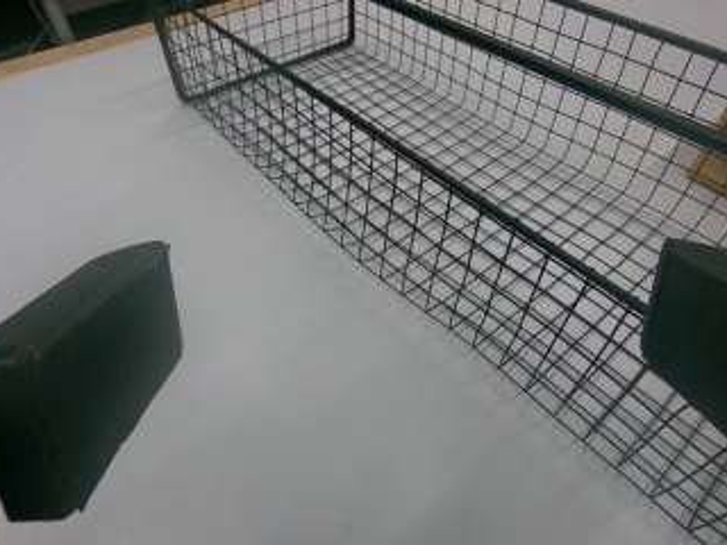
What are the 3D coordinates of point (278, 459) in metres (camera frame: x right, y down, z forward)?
(-0.029, 0.065, 0.172)

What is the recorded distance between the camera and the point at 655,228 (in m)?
0.25

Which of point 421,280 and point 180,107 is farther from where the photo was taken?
point 180,107

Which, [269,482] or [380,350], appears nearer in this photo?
[269,482]

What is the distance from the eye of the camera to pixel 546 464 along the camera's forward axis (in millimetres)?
169

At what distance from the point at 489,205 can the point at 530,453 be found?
0.293 ft

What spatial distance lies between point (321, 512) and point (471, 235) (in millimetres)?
147

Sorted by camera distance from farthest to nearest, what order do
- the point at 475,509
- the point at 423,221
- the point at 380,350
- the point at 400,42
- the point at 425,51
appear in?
the point at 400,42, the point at 425,51, the point at 423,221, the point at 380,350, the point at 475,509

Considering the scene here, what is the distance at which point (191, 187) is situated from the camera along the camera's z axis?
0.27 m

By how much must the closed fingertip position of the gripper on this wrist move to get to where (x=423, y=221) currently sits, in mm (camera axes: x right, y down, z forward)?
(18, -28, 143)

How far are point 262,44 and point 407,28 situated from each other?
12.3cm

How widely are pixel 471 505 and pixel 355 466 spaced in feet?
0.13

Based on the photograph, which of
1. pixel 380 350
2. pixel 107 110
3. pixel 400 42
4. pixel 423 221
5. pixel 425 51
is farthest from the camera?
pixel 400 42

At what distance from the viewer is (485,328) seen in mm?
209

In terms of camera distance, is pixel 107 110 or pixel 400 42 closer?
pixel 107 110

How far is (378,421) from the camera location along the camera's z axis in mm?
181

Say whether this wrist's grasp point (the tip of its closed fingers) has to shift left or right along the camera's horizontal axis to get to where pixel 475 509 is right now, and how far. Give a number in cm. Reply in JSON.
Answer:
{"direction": "right", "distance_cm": 2.3}

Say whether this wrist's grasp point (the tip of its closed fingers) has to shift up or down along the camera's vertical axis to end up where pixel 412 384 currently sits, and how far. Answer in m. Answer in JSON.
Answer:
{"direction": "down", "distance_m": 0.041}

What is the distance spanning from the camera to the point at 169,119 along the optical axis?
0.32 m

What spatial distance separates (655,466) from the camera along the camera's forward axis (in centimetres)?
16.3

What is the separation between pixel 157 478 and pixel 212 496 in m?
0.02

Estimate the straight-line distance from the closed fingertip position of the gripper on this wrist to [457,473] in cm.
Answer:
8.9

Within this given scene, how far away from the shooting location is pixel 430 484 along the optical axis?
6.51 inches

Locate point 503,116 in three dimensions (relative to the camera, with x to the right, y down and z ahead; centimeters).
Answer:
(9.2, -10.2, 32.0)

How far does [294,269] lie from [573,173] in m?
0.17

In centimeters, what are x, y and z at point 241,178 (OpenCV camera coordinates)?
(-6.8, -5.3, 27.8)

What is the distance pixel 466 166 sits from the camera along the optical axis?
28.4 centimetres
